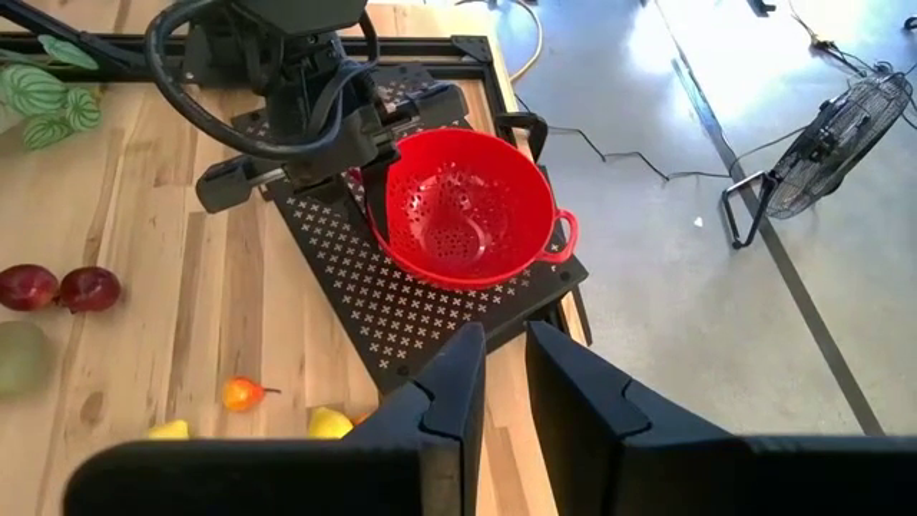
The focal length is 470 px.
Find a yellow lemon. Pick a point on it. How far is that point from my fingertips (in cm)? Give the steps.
Where the fingertips would meet: pixel (513, 338), depth ≈ 10.9 cm
Yellow lemon: pixel (330, 423), depth ≈ 43.6 cm
Ahead = object depth - fingertip depth = 43.6 - 10.9 = 32.7 cm
Right of the fingertips ≈ -14.0 cm
Down from the fingertips ≈ 13.6 cm
Total distance = √(ahead² + right² + down²) = √(32.7² + (-14.0)² + 13.6²) = 38.1 cm
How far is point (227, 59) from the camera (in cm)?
63.8
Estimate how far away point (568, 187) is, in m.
1.76
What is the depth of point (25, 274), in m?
0.45
